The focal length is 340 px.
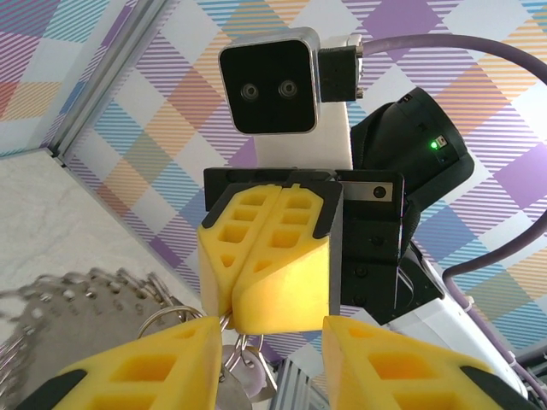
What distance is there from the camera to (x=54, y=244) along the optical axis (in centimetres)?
58.3

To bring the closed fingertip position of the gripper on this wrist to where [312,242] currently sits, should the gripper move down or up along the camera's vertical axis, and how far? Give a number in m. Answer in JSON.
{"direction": "up", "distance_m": 0.023}

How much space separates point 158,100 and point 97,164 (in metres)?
0.226

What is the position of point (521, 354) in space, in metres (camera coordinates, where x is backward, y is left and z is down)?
(-0.702, -0.535, 0.314)

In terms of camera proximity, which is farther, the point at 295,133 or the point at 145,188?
the point at 145,188

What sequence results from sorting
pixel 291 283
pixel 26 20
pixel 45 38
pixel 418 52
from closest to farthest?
1. pixel 291 283
2. pixel 26 20
3. pixel 45 38
4. pixel 418 52

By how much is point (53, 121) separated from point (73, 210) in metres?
0.197

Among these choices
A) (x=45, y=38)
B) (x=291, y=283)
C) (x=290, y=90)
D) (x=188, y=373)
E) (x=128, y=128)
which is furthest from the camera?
(x=128, y=128)

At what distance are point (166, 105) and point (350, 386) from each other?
705 mm

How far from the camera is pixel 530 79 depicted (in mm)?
529

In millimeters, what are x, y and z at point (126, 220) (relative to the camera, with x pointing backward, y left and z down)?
(-810, 345, 36)

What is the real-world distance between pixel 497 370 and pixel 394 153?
0.240 m

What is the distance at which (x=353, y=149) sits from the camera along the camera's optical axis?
22.9cm

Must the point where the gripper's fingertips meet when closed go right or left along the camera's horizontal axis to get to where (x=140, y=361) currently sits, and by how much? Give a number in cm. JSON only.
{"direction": "left", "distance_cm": 2.8}

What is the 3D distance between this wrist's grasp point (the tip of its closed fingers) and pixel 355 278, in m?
0.085

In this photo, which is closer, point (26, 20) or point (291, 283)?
point (291, 283)

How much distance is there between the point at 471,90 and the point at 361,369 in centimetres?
62.8

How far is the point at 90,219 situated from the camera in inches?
26.53

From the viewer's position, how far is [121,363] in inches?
2.63

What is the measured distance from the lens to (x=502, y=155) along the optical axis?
1.897 ft

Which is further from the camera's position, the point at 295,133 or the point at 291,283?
the point at 295,133

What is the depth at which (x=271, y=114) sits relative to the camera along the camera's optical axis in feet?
0.520

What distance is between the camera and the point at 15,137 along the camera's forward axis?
0.632 meters

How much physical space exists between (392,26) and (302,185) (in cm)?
53.0

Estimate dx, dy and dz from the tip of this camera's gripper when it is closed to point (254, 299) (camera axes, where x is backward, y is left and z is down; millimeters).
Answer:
(-7, 5, -7)

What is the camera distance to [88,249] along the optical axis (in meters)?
0.626

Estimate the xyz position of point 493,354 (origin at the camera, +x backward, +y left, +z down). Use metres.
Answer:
(-0.306, -0.207, 0.136)
